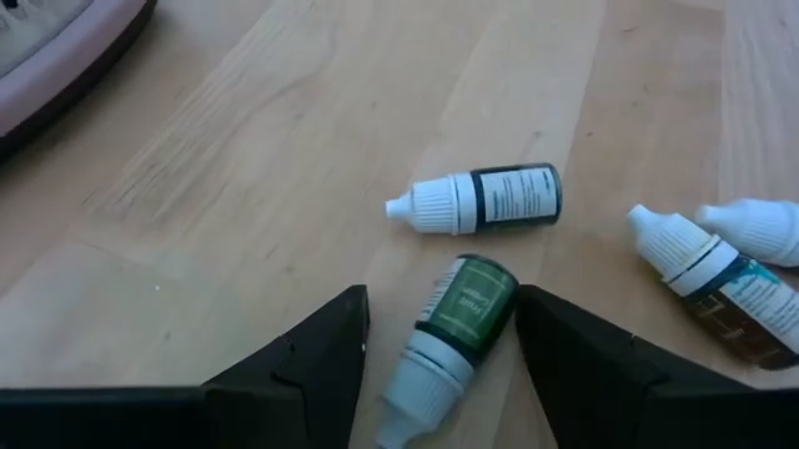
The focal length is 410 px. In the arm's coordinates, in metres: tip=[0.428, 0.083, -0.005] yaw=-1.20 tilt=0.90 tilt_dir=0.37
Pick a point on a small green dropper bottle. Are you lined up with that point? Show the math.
Small green dropper bottle: pixel (452, 323)
Going straight down, the gripper lands at: (440, 299)
Gap right in the picture ≈ 0.001 m
Gap up in the picture ≈ -0.010 m
Picture right, in the arm's axes = (cos(yaw), sin(yaw)) = (cos(-1.20), sin(-1.20)) = (0.362, -0.932)
Picture up, in the arm's axes = (-sin(yaw), cos(yaw)) = (0.932, 0.362)
Move = gap right · picture right + gap up · picture up = 0.001 · (0.362, -0.932) + (-0.010) · (0.932, 0.362) = (-0.009, -0.005) m
Target = tip + move = (0.428, 0.083) + (-0.009, -0.005) = (0.419, 0.078) m
Distance to move = √((-0.009)² + (-0.005)²) = 0.010 m
Lined up (within 0.02 m)? 0.010 < 0.02, so yes
